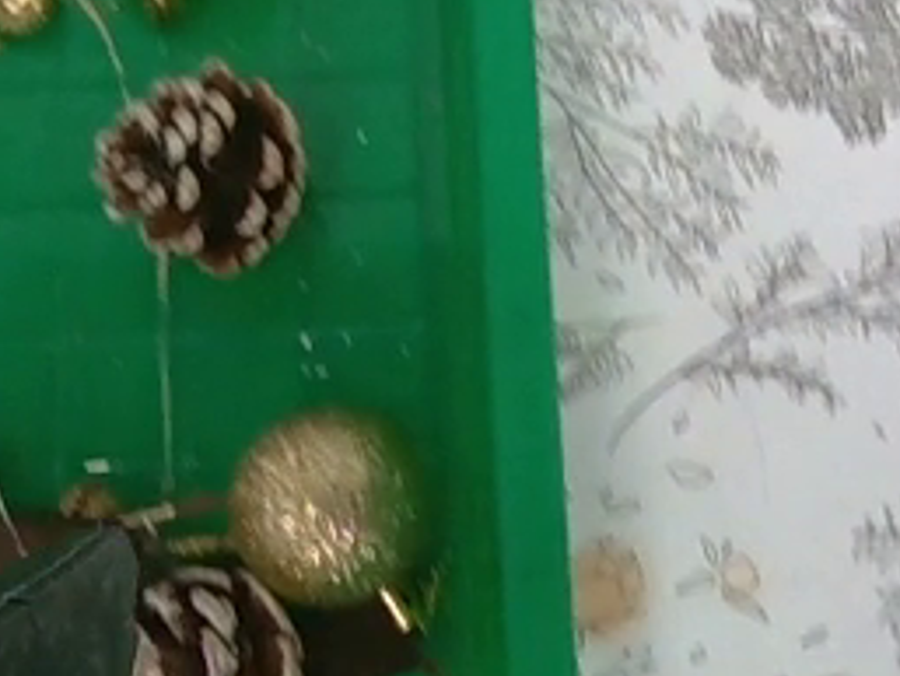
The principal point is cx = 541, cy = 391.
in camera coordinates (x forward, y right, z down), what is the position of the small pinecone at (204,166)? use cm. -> (25.5, -6.3, -4.2)
